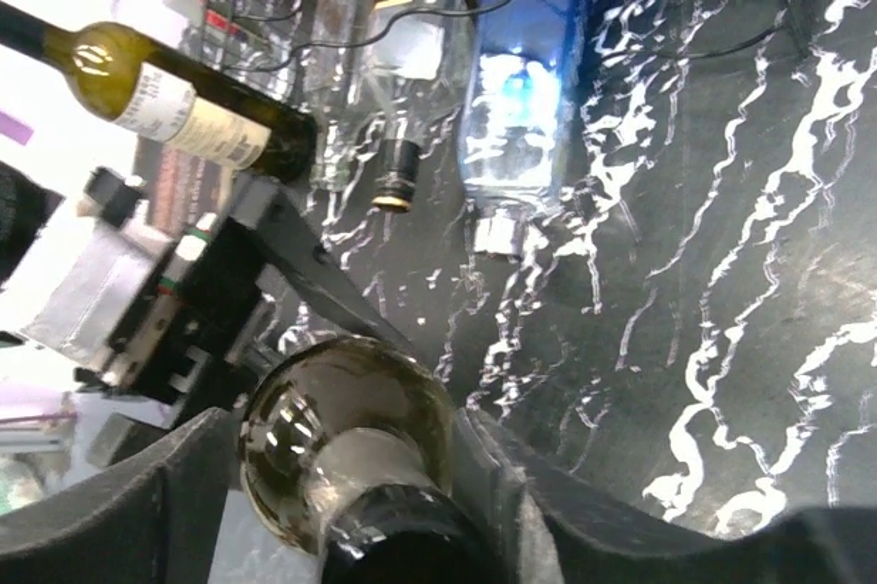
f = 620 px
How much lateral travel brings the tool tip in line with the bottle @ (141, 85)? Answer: 165 millimetres left
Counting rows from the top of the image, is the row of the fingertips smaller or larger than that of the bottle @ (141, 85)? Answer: larger
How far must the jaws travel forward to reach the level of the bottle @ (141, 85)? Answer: 371 millimetres
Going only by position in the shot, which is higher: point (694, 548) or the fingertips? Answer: the fingertips
